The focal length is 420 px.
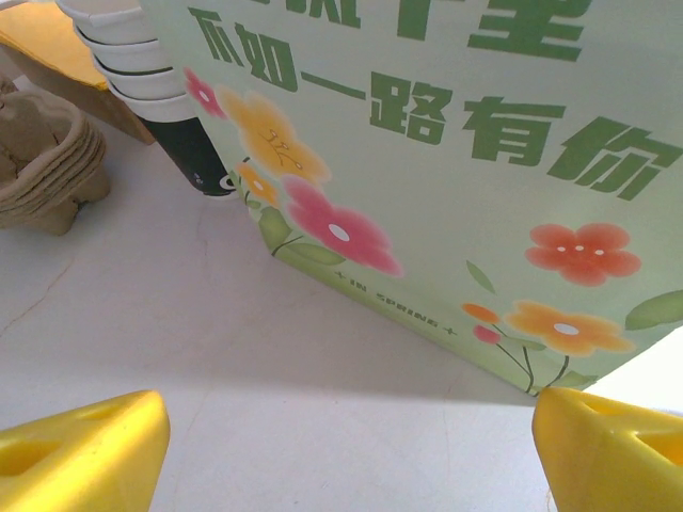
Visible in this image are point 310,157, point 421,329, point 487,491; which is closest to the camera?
point 310,157

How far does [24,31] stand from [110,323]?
31.2 centimetres

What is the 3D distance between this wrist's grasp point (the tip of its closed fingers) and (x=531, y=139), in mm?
78

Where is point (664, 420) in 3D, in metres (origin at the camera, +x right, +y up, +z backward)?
(0.056, -0.029, -0.072)

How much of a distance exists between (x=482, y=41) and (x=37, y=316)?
1.129ft

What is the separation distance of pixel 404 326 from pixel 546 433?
18.1 cm

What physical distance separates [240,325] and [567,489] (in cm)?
23.0

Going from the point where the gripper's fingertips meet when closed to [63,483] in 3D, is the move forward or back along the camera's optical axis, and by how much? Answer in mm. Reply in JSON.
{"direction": "back", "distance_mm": 31}

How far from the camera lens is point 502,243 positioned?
0.141 metres

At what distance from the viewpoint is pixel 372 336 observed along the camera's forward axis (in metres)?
0.269

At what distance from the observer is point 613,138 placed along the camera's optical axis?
9.0 cm

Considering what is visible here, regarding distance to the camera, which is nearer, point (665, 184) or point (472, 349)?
point (665, 184)

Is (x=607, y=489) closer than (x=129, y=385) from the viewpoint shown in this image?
Yes

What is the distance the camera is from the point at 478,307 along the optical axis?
0.621ft

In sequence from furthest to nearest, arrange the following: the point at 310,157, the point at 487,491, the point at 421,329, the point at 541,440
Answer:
the point at 421,329 → the point at 487,491 → the point at 310,157 → the point at 541,440

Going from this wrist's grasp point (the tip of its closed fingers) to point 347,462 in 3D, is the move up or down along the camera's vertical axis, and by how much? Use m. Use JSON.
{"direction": "down", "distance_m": 0.081}

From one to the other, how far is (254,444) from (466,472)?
0.120 meters

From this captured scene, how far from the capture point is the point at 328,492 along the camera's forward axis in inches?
8.91

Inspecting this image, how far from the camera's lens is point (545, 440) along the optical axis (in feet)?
0.293

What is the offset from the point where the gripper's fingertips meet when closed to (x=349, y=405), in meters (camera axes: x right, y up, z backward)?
(0.003, -0.054, -0.155)

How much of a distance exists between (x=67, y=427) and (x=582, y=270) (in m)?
0.139

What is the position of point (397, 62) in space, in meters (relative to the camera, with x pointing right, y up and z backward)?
(0.014, 0.048, -0.105)

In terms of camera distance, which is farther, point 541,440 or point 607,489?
point 541,440

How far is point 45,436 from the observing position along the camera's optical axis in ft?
0.234

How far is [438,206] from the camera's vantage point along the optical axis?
144 mm

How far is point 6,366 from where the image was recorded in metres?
0.286

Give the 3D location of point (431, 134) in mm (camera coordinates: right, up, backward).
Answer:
(25, 34, -119)
